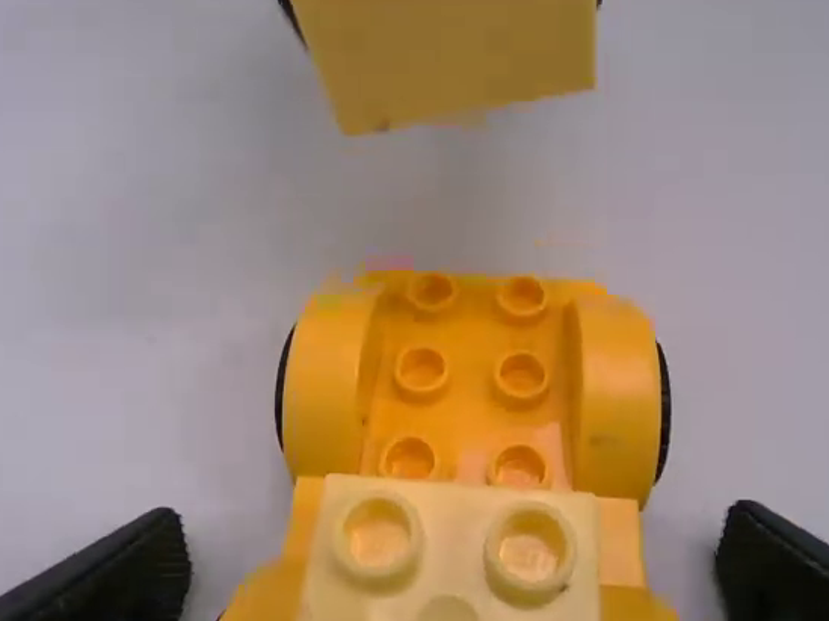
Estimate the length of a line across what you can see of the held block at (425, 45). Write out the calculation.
Physical size ≈ 3.7 cm
Edges: (304, 45), (595, 45)
Size in the image = 595 - 304 = 291 px
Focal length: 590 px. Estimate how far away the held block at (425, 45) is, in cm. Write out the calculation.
Distance from the camera = focal length * physical size / size in the image = 590 * 3.7 / 291 = 7.5 cm
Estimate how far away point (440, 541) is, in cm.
6.7
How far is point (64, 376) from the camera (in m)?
0.126
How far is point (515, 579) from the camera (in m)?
0.062
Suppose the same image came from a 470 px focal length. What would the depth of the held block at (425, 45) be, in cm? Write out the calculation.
Distance from the camera = focal length * physical size / size in the image = 470 * 3.7 / 291 = 6.0 cm
